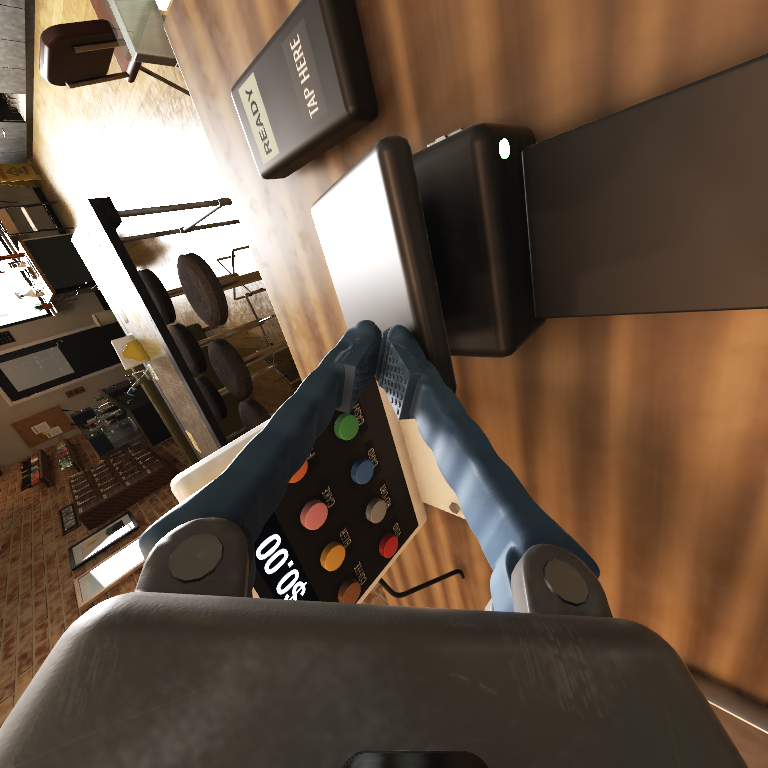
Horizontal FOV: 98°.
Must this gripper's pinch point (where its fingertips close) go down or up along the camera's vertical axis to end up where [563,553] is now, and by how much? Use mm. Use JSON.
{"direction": "down", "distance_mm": 58}

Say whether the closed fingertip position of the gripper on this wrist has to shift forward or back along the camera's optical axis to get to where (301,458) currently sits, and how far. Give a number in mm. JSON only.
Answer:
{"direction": "back", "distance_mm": 65}

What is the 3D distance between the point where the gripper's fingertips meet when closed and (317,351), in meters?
0.325

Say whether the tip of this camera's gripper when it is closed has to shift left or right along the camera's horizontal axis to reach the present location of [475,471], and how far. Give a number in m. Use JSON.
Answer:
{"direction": "right", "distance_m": 0.031}

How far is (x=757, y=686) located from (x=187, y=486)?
0.492 meters

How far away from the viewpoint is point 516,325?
20.6 centimetres

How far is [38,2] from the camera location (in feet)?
9.111

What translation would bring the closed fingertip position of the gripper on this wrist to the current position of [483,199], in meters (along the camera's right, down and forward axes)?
(0.056, -0.079, 0.001)

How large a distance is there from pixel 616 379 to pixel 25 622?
399.5 cm

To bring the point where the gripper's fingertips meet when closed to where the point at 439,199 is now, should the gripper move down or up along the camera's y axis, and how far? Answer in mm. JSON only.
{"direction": "up", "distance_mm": 87}

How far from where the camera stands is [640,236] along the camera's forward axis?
17.2 cm

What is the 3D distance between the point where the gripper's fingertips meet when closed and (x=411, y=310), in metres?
0.030

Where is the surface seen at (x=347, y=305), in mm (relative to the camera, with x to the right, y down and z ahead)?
(-27, -57, 243)

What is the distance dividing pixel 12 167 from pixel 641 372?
8534mm

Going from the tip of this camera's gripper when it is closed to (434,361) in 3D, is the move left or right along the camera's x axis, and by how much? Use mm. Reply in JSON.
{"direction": "right", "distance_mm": 28}

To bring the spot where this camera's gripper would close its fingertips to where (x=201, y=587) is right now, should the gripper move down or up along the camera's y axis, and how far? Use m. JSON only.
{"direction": "down", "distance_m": 0.055}

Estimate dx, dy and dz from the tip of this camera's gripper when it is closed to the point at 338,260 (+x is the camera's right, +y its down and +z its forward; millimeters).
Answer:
(-27, -64, 46)

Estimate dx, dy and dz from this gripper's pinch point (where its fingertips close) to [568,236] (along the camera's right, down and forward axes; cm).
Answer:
(10.9, -6.7, 1.6)

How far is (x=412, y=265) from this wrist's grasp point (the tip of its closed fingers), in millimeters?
48

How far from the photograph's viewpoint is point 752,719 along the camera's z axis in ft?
0.913
